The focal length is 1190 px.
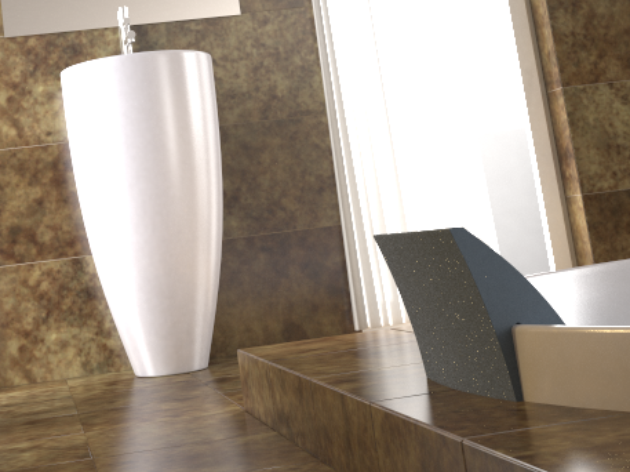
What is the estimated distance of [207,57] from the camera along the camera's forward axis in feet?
11.4

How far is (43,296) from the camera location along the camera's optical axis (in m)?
3.67

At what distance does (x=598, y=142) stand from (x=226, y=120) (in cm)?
125

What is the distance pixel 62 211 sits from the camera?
369 centimetres

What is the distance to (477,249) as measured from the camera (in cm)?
148

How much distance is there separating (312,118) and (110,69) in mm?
809

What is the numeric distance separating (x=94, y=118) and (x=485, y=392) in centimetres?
203

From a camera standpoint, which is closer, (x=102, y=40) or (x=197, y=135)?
(x=197, y=135)

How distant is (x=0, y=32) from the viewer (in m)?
3.65

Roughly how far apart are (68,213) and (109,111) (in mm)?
505

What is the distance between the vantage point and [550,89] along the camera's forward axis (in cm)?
416

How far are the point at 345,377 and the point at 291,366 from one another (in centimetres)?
25

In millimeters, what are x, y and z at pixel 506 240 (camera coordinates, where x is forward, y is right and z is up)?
(6774, 1033, -8)

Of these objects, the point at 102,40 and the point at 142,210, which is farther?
the point at 102,40

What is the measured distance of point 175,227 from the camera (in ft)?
11.0

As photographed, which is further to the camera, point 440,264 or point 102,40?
point 102,40

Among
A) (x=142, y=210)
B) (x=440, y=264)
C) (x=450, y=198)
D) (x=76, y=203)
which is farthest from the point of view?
(x=450, y=198)

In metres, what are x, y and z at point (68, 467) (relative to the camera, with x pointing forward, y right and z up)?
(2.12, -0.43, -0.40)

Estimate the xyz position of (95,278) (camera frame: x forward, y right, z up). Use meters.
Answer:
(3.70, -0.68, -0.13)

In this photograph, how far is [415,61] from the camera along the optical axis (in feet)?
12.9

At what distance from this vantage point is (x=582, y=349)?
1.38 meters

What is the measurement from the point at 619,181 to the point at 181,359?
1.63 meters

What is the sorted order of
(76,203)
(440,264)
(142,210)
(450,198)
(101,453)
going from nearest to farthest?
(440,264)
(101,453)
(142,210)
(76,203)
(450,198)
